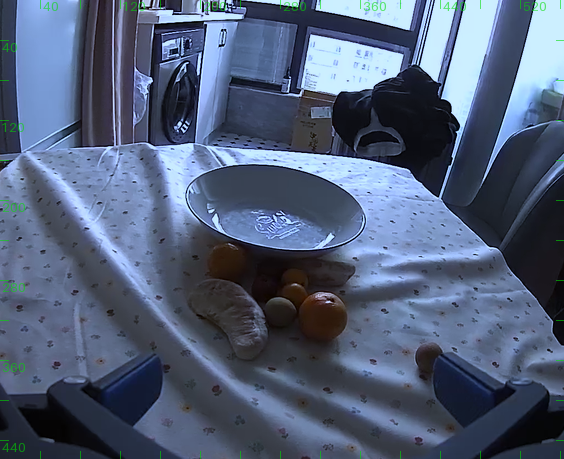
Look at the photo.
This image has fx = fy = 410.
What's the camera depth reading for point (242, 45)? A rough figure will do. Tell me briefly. About 291 cm from the camera.
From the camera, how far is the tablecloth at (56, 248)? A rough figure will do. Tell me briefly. Around 39 cm.
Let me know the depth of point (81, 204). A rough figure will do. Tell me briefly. 47 cm from the camera.
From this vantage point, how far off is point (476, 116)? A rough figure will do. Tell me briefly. The camera is 136 cm from point (476, 116).
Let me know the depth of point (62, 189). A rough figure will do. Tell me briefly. It's roughly 48 cm from the lens.
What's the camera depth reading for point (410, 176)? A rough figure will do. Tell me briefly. The camera is 75 cm from point (410, 176).
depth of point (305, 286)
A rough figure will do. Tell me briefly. About 39 cm from the camera.
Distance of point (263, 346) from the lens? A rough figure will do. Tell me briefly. Looks like 32 cm.
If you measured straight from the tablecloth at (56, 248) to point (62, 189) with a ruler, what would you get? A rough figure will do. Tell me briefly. About 13 cm apart.
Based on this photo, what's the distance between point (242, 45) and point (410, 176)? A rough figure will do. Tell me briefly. It comes to 259 cm.
